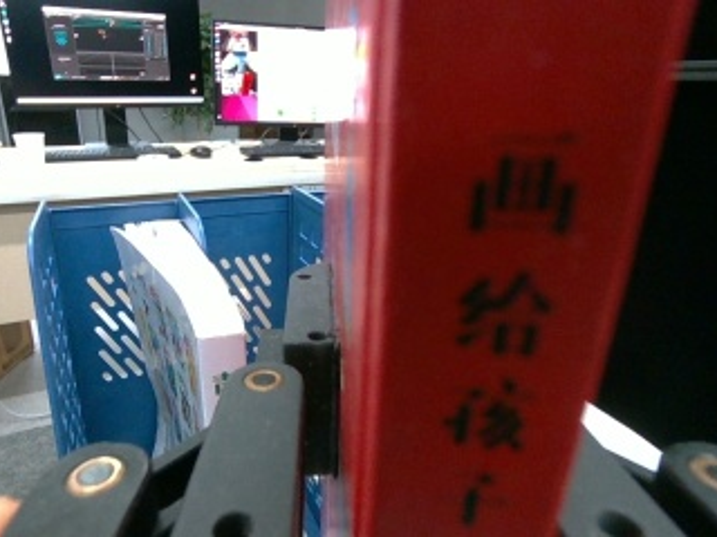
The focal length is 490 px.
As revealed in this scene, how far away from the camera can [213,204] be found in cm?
33.8

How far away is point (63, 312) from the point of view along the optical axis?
312 mm

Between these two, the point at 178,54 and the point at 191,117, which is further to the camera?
the point at 191,117

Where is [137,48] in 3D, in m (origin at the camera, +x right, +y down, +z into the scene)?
(-0.747, -0.748, 1.583)

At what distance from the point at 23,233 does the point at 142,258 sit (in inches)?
49.74

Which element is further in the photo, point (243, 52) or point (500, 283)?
point (243, 52)

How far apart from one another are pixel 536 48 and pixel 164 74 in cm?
189.3

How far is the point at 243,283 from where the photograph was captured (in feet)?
1.214

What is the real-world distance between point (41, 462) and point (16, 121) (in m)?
3.101

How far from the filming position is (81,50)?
58.88 inches

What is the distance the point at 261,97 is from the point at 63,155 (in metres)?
0.754

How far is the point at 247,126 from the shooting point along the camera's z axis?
1.886m

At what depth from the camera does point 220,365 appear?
0.558ft

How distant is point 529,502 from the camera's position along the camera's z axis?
0.050 metres

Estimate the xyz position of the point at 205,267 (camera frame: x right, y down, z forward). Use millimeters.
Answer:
(-75, -1, 233)

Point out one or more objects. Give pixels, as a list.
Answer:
- holder (68, 325)
- white book (182, 325)

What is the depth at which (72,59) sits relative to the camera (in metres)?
1.489

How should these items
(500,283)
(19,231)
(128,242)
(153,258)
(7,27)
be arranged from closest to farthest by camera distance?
(500,283)
(153,258)
(128,242)
(19,231)
(7,27)
